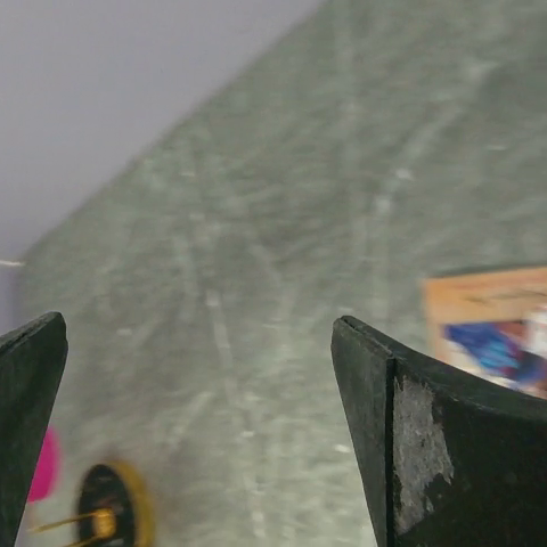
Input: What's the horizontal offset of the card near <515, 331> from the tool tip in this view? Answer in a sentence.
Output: I'd say 232 millimeters to the right.
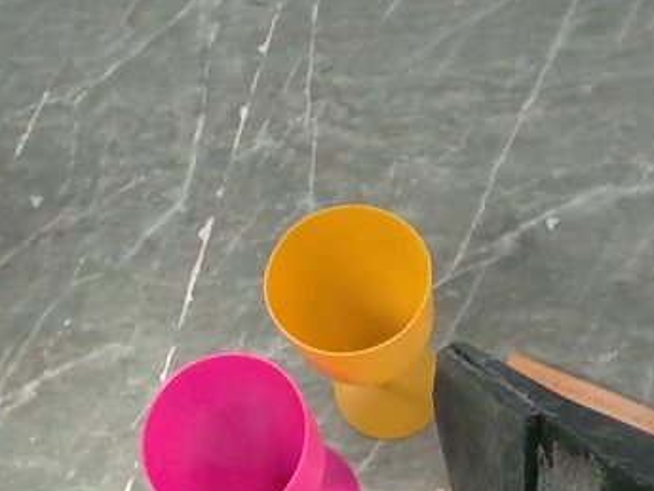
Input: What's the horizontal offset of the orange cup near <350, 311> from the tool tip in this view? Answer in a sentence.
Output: I'd say 68 millimeters to the right.
